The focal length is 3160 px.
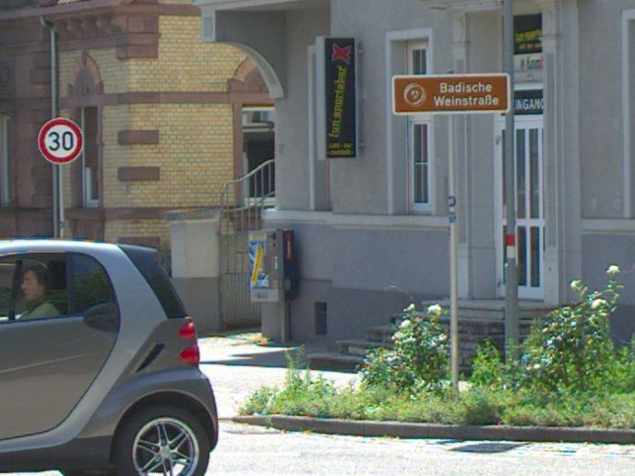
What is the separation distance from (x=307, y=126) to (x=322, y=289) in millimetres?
2459

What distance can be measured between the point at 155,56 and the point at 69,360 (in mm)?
33421

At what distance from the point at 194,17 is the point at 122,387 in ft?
110

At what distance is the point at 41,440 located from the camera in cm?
1851

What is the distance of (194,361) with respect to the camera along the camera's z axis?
61.9 feet

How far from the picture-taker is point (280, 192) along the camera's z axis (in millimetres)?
52936

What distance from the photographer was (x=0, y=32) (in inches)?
2149

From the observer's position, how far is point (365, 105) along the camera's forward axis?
41088 millimetres

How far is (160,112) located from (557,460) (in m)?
29.5

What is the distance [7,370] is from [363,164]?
23647 mm

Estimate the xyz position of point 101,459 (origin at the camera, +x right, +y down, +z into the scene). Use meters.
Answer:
(-1.28, 1.30, 18.69)

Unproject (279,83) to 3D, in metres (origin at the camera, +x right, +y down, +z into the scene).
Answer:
(-0.64, -2.56, 52.69)

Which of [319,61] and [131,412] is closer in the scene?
[131,412]

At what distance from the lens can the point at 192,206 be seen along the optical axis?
52084 millimetres

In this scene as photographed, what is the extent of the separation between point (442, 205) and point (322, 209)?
5.12 metres

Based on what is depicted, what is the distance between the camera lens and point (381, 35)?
4128 centimetres

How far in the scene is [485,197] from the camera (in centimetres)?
3874

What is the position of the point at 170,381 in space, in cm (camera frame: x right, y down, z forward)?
(-88, 85, 1887)

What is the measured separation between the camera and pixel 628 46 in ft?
119
